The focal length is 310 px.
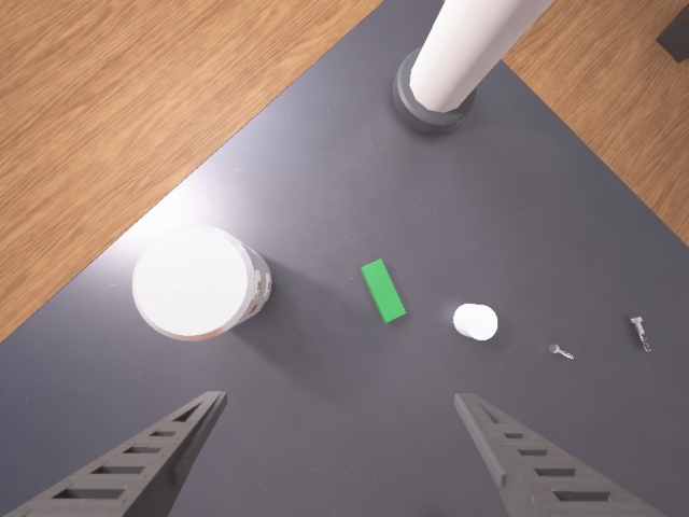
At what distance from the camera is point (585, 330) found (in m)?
0.34

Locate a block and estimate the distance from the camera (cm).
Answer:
(382, 291), 30.6 cm

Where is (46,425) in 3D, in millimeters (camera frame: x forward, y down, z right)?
(269, 147, -261)

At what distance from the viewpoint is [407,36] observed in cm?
34.8

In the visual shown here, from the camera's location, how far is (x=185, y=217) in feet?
0.98

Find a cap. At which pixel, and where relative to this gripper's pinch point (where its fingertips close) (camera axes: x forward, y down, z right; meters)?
(476,321), offset (0.200, 0.016, 0.131)

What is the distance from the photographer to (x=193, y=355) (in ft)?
0.95

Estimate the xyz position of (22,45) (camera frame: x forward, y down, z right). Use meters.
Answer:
(1.100, -0.764, -1.158)

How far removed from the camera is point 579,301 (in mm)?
345

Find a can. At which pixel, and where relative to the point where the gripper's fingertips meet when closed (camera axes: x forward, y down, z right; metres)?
[199, 282], offset (0.089, -0.031, -0.089)

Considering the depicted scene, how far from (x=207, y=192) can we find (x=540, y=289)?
0.37 metres

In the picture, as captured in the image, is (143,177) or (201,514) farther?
(143,177)

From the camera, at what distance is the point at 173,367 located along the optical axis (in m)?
0.29

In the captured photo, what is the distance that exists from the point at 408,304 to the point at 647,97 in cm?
191.7

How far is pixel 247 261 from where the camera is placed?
198 millimetres

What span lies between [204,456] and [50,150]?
133.5cm

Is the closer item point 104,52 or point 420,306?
point 420,306

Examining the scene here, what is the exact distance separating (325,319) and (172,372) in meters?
0.15

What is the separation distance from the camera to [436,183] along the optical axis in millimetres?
336

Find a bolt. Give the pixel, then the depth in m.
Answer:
(556, 350), 0.326 m

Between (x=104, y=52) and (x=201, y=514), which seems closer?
(x=201, y=514)
